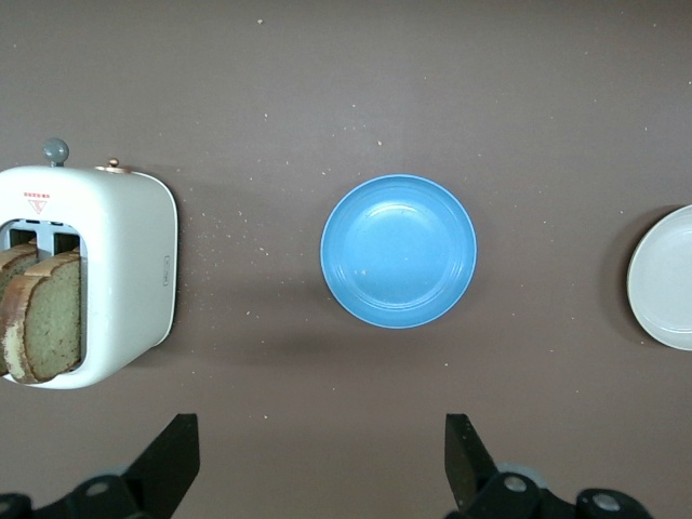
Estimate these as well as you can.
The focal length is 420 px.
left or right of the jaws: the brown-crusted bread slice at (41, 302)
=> left
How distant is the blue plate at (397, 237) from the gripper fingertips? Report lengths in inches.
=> 15.8
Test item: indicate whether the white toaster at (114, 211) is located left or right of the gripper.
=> left
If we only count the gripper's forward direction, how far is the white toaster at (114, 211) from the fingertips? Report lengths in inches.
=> 9.9
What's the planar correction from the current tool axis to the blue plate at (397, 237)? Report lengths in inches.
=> right 2.8 and up 2.5
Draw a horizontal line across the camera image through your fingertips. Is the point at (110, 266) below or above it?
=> above
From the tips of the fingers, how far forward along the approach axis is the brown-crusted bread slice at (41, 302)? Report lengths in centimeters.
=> 18.8
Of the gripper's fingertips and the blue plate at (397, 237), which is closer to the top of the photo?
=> the blue plate at (397, 237)
